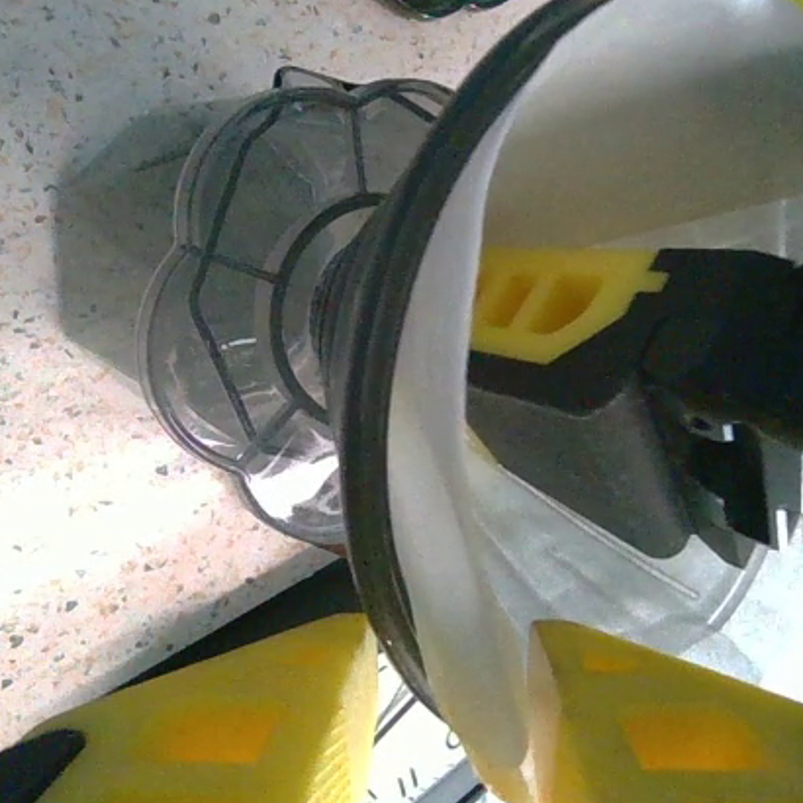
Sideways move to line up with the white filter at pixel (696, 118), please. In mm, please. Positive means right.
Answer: 34
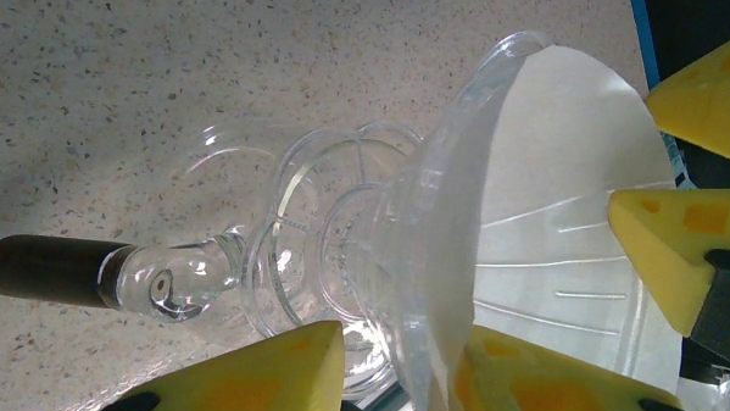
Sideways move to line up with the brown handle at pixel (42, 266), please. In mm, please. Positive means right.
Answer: -113
